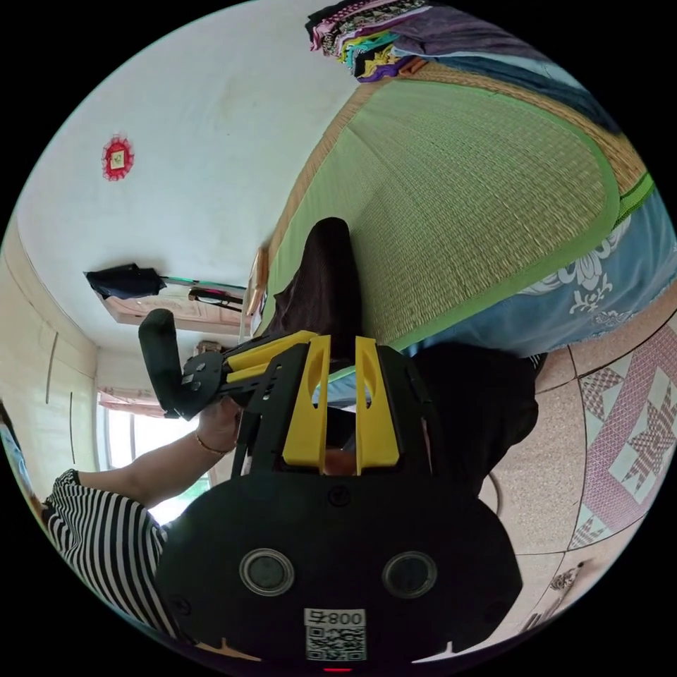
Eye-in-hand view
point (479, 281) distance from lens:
0.223 meters
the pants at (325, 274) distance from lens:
0.424 meters
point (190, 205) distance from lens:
1.130 meters
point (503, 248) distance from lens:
0.190 meters
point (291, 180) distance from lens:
1.180 meters
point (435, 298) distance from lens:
0.283 meters
